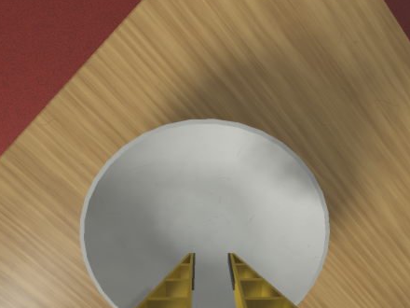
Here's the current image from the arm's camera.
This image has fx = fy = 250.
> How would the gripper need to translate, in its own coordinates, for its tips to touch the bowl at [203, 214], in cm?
Left by 0.5 cm, up by 1.1 cm, forward by 4.4 cm.
